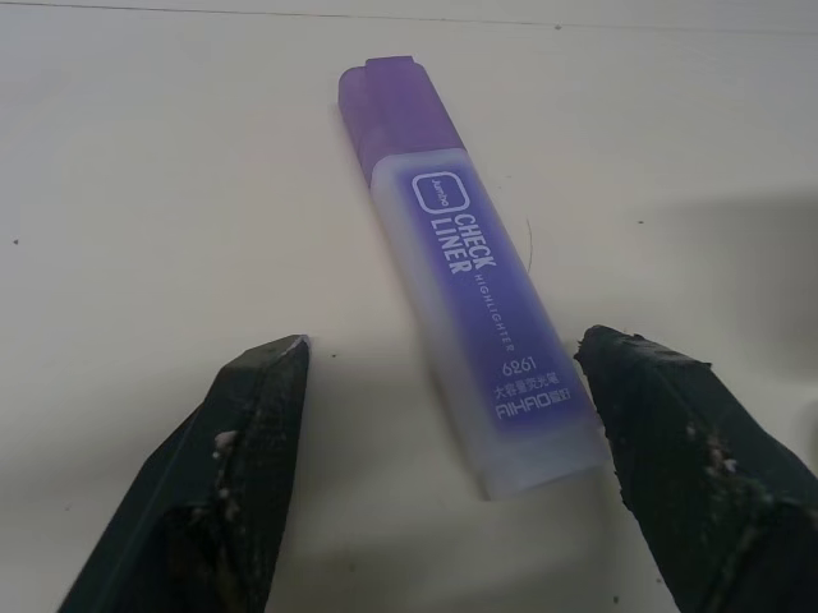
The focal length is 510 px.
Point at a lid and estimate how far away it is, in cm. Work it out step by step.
Location: (393, 111)
Edge pixels: (348, 129), (438, 95)
Apparent size = √((438 − 348)² + (129 − 95)²) = 96 px
True size ≈ 2.4 cm
Depth = focal length × true size ÷ apparent size = 510 × 2.4 ÷ 96 = 12.8 cm
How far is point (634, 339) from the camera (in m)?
0.10
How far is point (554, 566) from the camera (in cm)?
8.7
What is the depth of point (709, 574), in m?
0.06
